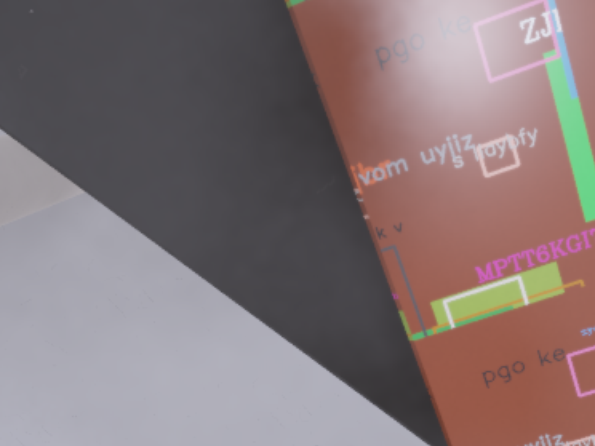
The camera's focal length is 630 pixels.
From where the picture was taken, the spot at pixel <239, 39> is about 0.187 m away.
Of the spot at pixel <376, 264> and the spot at pixel <135, 259>, the more remote from the camera is the spot at pixel <135, 259>.
Measured from the camera, the spot at pixel <117, 275> is 1.217 m away.
Measured point to point, the spot at pixel <48, 269> and the spot at pixel <370, 275> are 1.142 m apart.
The z-distance from the camera to the spot at pixel <410, 362> is 0.203 m.
